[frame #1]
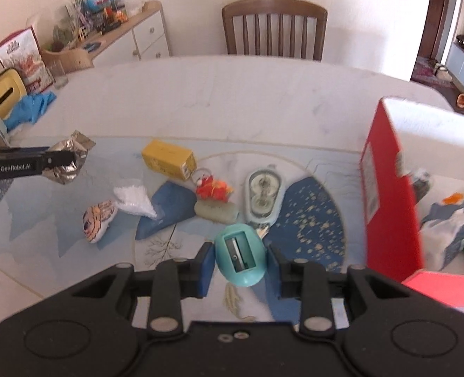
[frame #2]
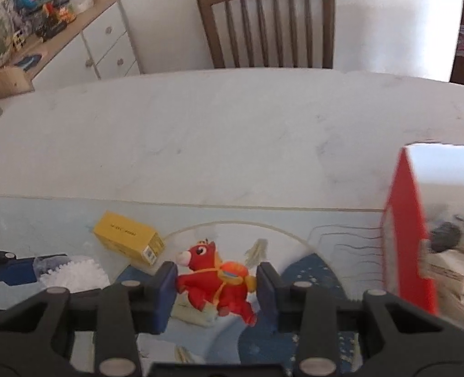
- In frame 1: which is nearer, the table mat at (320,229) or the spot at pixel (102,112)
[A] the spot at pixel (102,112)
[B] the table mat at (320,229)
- [B] the table mat at (320,229)
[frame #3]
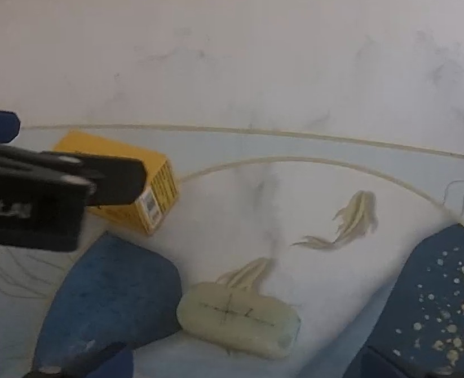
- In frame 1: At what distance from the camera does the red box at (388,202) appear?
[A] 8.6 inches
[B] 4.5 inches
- [A] 8.6 inches
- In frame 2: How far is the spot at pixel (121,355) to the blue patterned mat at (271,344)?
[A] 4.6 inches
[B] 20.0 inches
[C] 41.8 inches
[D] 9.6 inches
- [D] 9.6 inches
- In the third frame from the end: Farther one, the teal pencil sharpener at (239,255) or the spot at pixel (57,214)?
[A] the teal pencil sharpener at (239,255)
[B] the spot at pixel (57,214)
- [B] the spot at pixel (57,214)
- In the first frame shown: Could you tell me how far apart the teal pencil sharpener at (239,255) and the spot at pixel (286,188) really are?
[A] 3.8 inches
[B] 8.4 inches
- [B] 8.4 inches
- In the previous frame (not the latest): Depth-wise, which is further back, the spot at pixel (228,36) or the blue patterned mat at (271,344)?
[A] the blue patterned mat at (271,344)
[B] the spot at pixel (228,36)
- [B] the spot at pixel (228,36)
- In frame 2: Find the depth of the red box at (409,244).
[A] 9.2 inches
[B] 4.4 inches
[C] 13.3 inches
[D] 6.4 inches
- [A] 9.2 inches
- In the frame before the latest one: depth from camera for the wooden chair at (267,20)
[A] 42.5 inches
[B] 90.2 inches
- [A] 42.5 inches
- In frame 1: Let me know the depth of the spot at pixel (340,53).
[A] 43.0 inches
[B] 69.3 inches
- [A] 43.0 inches
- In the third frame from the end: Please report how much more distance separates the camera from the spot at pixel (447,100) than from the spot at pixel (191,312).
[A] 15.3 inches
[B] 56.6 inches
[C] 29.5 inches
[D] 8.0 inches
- [B] 56.6 inches
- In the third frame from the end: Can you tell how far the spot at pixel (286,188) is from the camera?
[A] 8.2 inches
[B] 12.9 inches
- [B] 12.9 inches
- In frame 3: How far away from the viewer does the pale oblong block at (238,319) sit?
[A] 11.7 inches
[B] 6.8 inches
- [B] 6.8 inches
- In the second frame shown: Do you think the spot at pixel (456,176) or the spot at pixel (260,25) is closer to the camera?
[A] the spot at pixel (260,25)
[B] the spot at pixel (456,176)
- [B] the spot at pixel (456,176)
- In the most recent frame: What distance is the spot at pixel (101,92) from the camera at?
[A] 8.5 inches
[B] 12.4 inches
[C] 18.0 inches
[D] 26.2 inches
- [B] 12.4 inches
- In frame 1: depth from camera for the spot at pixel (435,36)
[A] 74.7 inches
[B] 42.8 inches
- [A] 74.7 inches
